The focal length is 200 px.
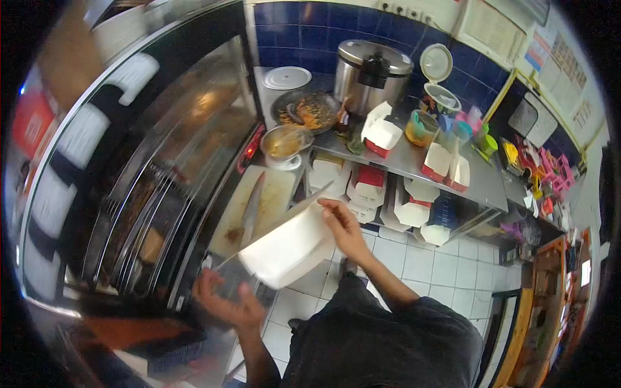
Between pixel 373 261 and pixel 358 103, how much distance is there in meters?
0.842

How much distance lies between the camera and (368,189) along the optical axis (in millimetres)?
1453

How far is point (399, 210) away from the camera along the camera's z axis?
1237 millimetres

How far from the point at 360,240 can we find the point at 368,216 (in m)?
1.171

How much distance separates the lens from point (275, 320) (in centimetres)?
121.2

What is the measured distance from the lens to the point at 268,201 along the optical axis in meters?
0.739

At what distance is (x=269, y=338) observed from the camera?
3.794 ft

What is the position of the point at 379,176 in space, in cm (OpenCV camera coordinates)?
(48.3, -11.7, 136.2)

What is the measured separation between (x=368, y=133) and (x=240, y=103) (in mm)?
542

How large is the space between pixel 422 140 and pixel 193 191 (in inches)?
42.32

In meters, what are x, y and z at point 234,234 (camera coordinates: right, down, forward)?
(-0.279, 0.152, 0.674)

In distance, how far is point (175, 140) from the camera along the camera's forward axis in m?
0.499

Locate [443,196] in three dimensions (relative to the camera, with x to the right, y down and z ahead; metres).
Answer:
(0.989, 0.029, 1.266)

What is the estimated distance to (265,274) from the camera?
385 millimetres

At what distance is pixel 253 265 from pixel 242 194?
0.420 metres

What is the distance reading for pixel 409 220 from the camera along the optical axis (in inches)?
49.94

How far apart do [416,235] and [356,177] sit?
2.260ft

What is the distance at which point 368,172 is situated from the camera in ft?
4.604
